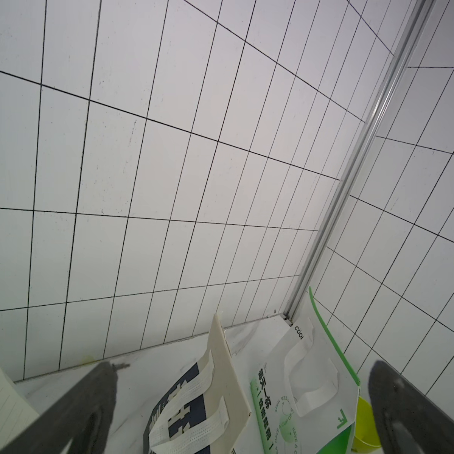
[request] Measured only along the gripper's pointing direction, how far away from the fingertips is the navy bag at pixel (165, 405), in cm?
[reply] 14.5 cm
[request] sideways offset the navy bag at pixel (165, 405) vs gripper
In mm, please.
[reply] Left: 96 mm
